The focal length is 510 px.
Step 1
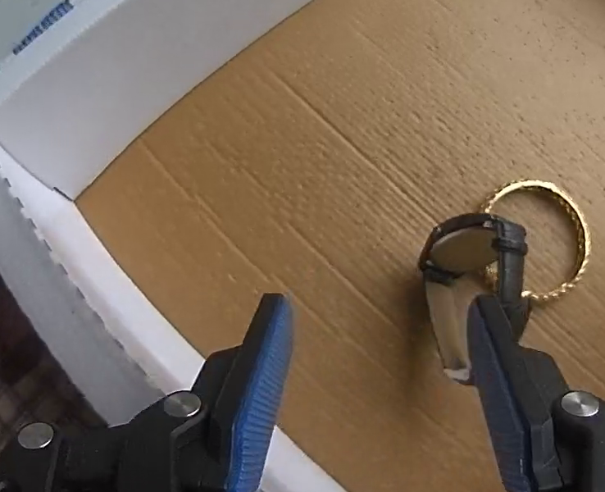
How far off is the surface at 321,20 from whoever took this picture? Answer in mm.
Its depth is about 274 millimetres.
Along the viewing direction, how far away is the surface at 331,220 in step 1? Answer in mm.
Somewhere near 247 millimetres.
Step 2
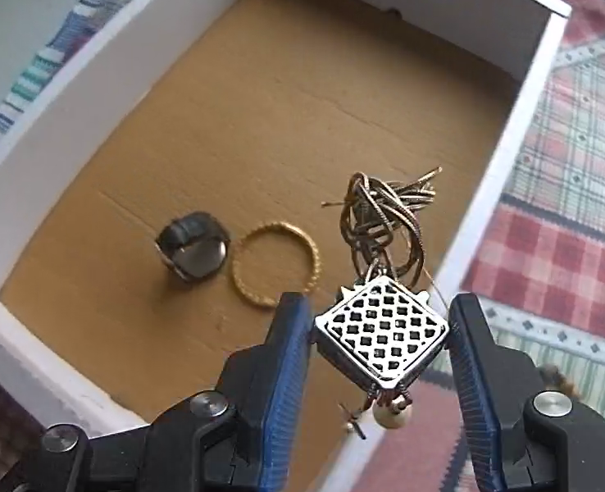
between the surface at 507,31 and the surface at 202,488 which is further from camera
The surface at 507,31, I'd say.
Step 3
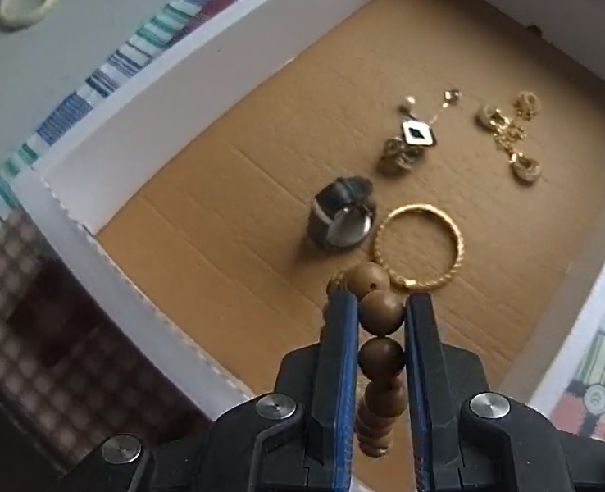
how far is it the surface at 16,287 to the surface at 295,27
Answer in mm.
It comes to 304 millimetres.
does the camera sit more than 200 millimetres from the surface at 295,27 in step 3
yes
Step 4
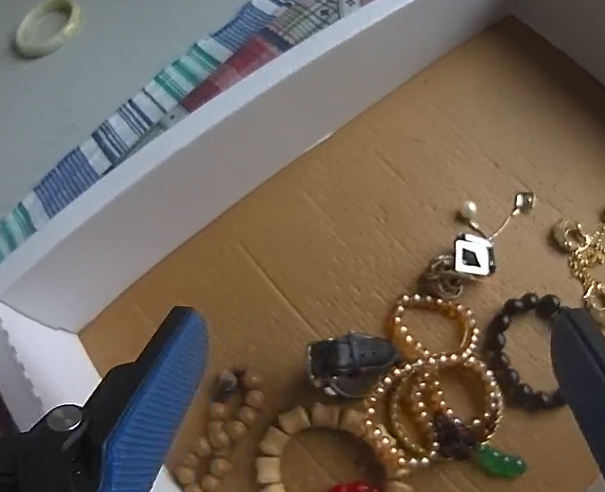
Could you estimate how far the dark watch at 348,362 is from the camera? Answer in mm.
Estimated at 234 millimetres.
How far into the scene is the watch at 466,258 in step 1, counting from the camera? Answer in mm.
Its depth is about 211 millimetres.
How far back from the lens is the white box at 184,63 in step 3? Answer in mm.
Roughly 310 millimetres.
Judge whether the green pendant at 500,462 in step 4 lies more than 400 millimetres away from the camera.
no
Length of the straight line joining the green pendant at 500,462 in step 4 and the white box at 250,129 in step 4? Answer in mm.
Estimated: 242 millimetres.
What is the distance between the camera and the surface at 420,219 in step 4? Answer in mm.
It's roughly 326 millimetres from the lens.
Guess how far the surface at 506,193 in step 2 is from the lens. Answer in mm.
Somewhere near 411 millimetres.
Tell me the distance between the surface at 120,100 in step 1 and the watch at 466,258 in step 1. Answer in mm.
Somewhere around 173 millimetres.
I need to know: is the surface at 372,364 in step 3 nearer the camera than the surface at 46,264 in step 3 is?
yes
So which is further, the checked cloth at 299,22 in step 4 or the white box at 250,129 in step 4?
That would be the checked cloth.
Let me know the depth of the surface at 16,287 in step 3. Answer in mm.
The surface at 16,287 in step 3 sits about 343 millimetres away.
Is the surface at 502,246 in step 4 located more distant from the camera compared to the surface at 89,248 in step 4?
yes
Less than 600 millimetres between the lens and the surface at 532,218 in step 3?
yes
